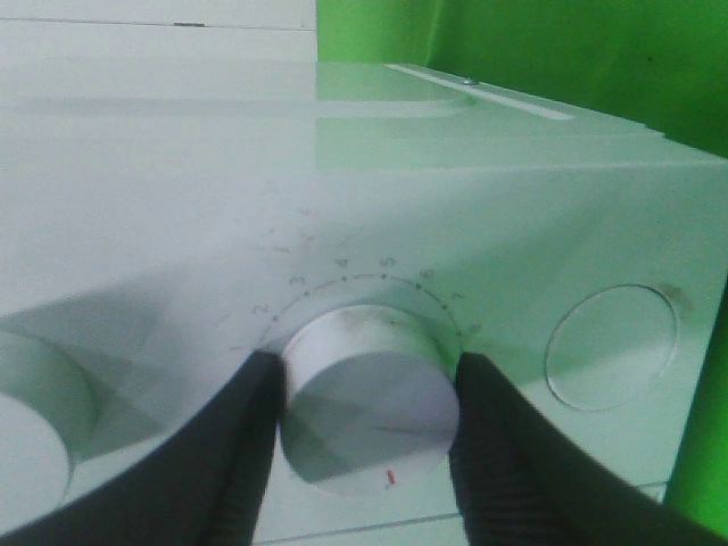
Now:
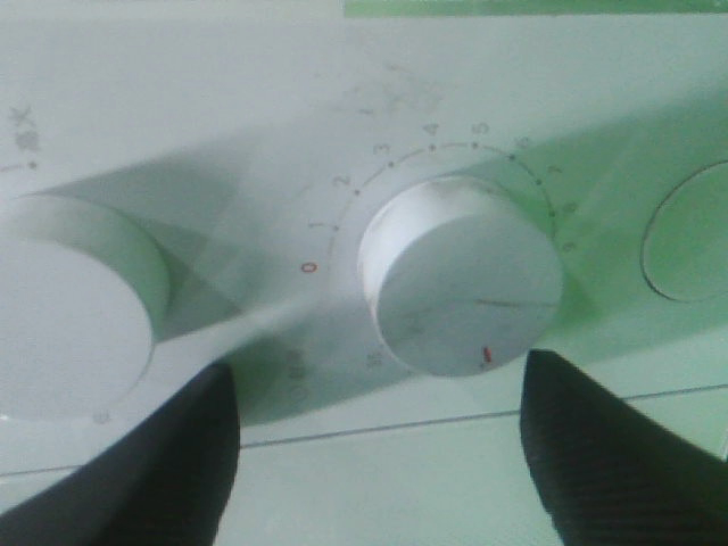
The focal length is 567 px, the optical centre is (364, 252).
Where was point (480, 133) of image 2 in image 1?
[387, 266]
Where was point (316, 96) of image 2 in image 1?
[235, 236]
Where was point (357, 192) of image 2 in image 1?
[275, 319]
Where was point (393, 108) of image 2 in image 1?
[306, 246]
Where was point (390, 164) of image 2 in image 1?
[306, 293]
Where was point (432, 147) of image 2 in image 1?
[344, 278]
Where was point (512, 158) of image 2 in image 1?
[418, 287]
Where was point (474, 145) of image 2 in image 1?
[383, 275]
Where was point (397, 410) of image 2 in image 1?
[323, 518]
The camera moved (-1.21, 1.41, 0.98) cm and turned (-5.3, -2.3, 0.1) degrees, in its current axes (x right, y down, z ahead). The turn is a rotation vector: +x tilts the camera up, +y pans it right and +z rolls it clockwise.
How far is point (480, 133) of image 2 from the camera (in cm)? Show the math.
In image 1: (387, 266)
Lens distortion: small
With the camera's turn undone = (387, 266) rotated by (5.3, 2.3, -0.1) degrees = (410, 213)
Shift in y = 213 - 133 = 80 px
Pixels from centre = 213 - 252 = -39 px
Depth = (focal length * move down - pixels from centre * move ahead) / shift = (567 * 1.41 - (-39) * 0.98) / 80 = (799.47 - (-38.22)) / 80 = 837.69 / 80 = 10.5 cm
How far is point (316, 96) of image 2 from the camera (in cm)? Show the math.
In image 1: (235, 236)
Lens distortion: small
With the camera's turn undone = (235, 236) rotated by (5.3, 2.3, -0.1) degrees = (258, 184)
Shift in y = 184 - 96 = 88 px
Pixels from centre = 184 - 252 = -68 px
Depth = (focal length * move down - pixels from centre * move ahead) / shift = (567 * 1.41 - (-68) * 0.98) / 88 = (799.47 - (-66.64)) / 88 = 866.11 / 88 = 9.8 cm
